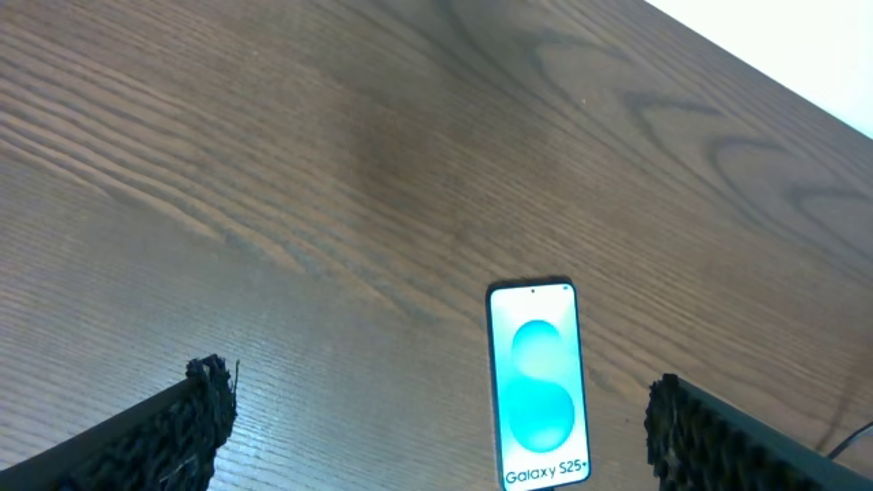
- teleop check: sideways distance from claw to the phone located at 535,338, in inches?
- Right: 3.0 in.
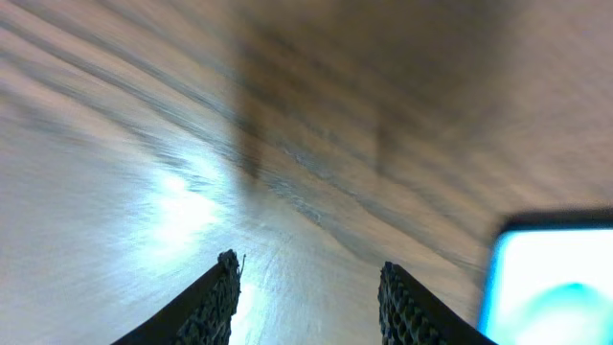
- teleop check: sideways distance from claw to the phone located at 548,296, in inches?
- Right: 4.4 in.
